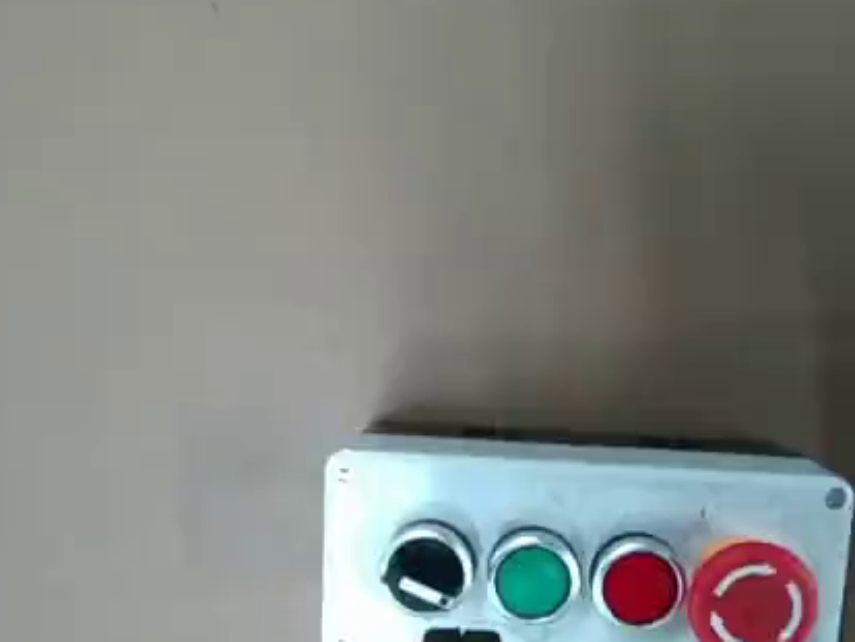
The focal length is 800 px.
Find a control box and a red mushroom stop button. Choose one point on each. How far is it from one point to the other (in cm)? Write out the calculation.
Control box: pixel (630, 562), depth ≈ 24.8 cm
Red mushroom stop button: pixel (754, 589), depth ≈ 23.9 cm
Gap in the image plane ≈ 3.6 cm
Depth gap = 24.8 - 23.9 = 0.9 cm
Distance = sqrt(gap in the image plane^2 + depth gap^2) = sqrt(3.6^2 + 0.9^2) = 3.7 cm
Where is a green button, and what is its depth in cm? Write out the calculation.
Position in the image: (533, 583)
Edges: (499, 594), (567, 571)
Apparent size = sqrt((567 - 499)^2 + (594 - 571)^2) = 72 px
Real size ≈ 2.3 cm
Distance = focal length * real size / apparent size = 800 * 2.3 / 72 = 25.6 cm
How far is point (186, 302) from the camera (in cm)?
31.6
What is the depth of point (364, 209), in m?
0.310
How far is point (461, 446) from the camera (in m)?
0.270
